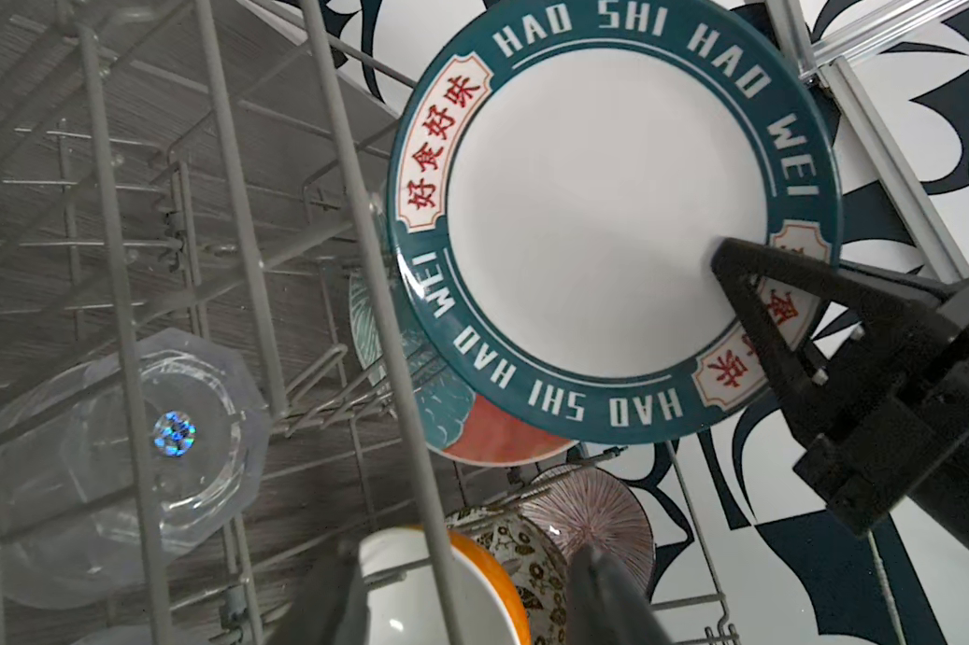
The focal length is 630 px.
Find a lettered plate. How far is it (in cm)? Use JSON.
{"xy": [610, 134], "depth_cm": 29.3}
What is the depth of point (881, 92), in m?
0.782
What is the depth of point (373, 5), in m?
0.637
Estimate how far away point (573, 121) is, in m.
0.296
